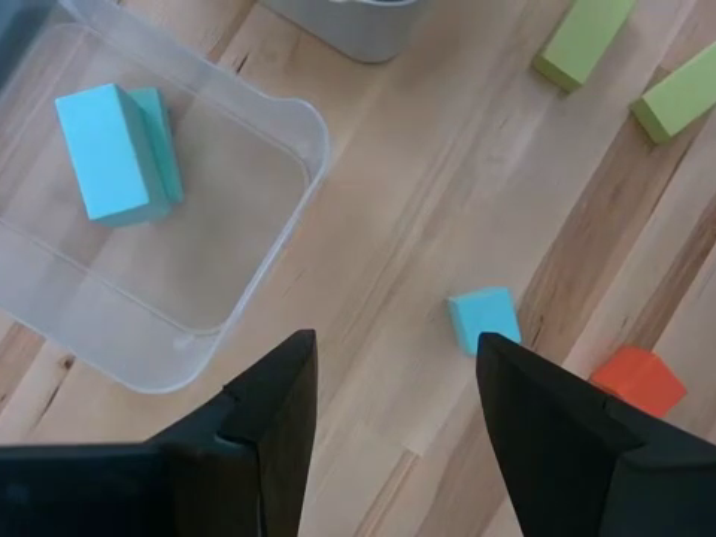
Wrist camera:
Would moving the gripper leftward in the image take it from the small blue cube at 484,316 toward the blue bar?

yes

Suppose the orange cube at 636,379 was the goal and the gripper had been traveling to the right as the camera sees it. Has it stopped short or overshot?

stopped short

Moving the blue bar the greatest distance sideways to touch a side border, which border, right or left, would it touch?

right

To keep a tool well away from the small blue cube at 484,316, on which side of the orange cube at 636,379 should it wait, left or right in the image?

right

